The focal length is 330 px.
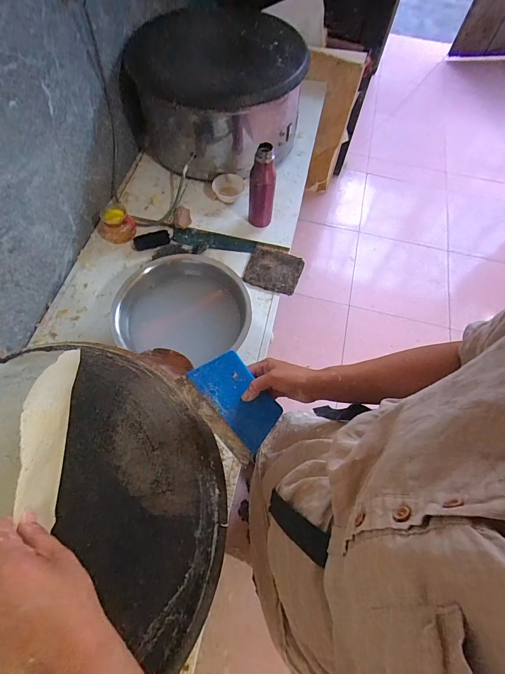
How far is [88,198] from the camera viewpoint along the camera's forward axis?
1004 millimetres

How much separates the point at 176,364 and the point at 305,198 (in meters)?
1.473

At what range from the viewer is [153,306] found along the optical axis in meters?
0.879

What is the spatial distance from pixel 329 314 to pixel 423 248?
2.337 feet

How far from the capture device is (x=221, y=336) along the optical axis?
0.875 meters

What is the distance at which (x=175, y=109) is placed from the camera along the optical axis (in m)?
0.913

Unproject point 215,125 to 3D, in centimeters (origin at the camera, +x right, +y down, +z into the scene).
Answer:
(-11.2, -63.9, 98.4)

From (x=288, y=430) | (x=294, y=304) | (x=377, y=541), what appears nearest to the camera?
(x=377, y=541)

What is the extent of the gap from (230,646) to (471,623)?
1.295 m

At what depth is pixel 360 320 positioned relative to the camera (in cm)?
160.4

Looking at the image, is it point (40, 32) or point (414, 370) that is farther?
point (40, 32)

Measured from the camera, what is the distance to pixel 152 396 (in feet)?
1.821

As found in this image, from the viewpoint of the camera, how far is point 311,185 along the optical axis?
1.850 meters

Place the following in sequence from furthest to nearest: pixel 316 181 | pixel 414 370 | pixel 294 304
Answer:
pixel 316 181 → pixel 294 304 → pixel 414 370

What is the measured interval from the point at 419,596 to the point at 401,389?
0.303 meters

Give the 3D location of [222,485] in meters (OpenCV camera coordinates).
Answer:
(-0.047, 0.228, 0.511)

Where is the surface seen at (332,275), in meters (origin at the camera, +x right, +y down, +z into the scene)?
(0.420, -0.326, 1.730)

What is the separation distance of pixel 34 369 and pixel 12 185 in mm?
466

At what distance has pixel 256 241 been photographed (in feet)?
3.473

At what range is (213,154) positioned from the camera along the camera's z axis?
109.9 cm

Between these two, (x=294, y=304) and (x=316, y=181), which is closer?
(x=294, y=304)

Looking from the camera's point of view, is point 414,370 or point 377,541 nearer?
point 377,541

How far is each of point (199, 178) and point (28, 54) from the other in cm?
54.0
